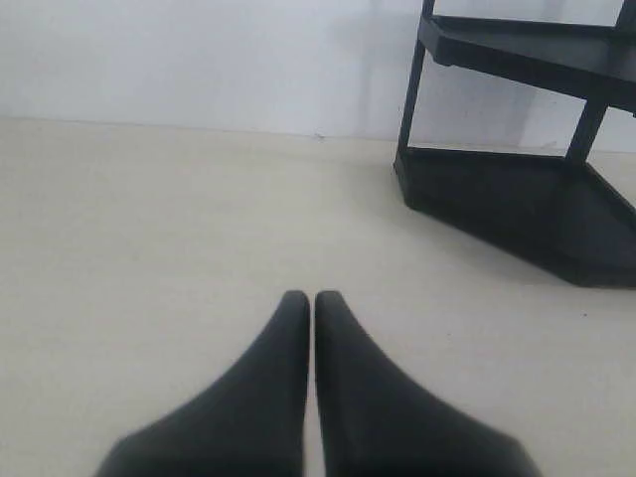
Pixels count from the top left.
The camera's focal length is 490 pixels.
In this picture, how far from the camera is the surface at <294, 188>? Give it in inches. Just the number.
22.1
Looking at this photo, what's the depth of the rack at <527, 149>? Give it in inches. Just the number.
27.2
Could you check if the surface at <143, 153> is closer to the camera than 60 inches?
yep
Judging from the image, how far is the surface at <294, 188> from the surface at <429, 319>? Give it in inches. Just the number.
9.3
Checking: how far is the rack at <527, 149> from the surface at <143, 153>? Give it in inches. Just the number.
20.3
